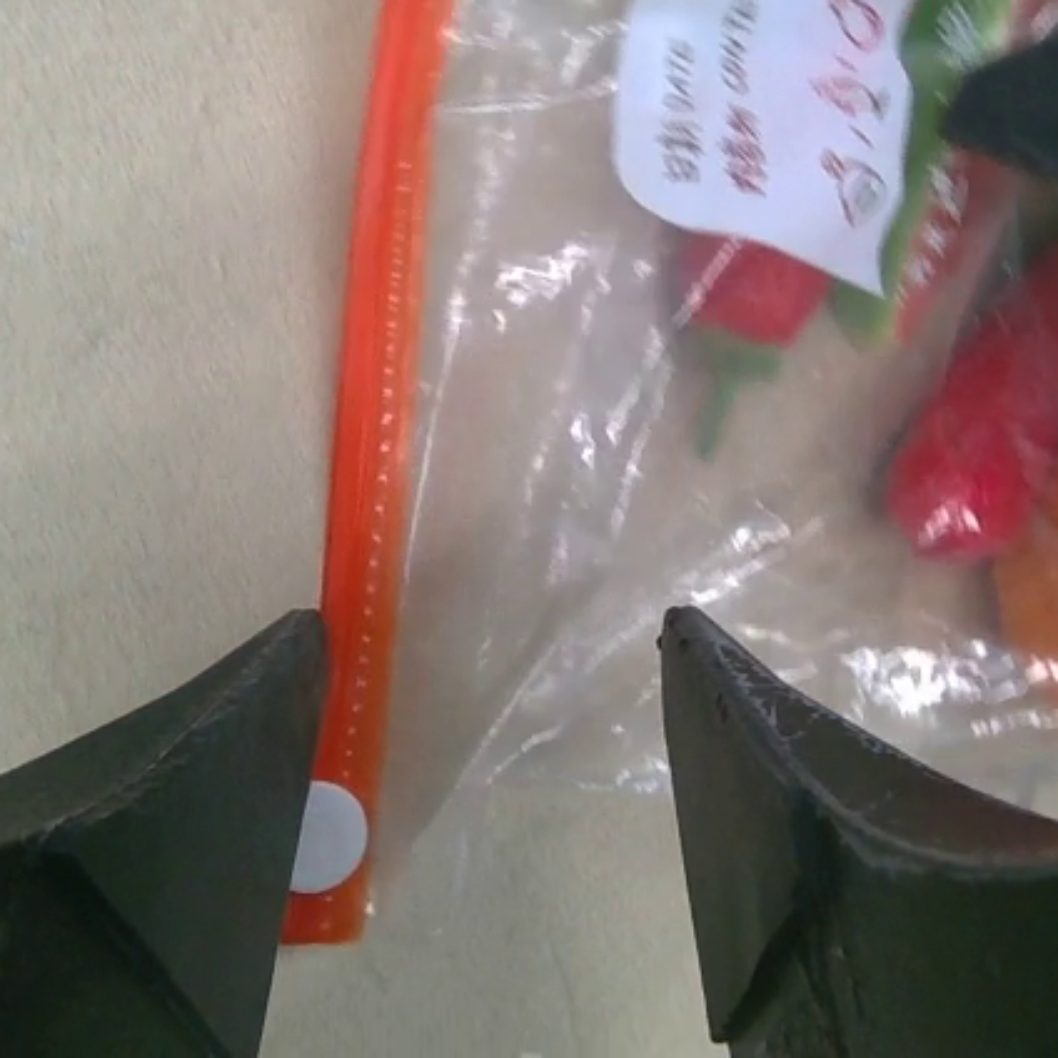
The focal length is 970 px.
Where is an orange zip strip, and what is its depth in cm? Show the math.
Location: (368, 502)
Opposite edges: (342, 335), (417, 343)
Span in the image = sqrt((417 - 342)^2 + (343 - 335)^2) = 75 px
True span ≈ 1.2 cm
Distance from the camera = focal length * true span / span in the image = 970 * 1.2 / 75 = 15.5 cm
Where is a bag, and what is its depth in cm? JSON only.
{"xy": [699, 335], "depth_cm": 19.0}
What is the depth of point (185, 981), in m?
0.089
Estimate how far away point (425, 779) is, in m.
0.162
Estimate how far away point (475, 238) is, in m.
0.169
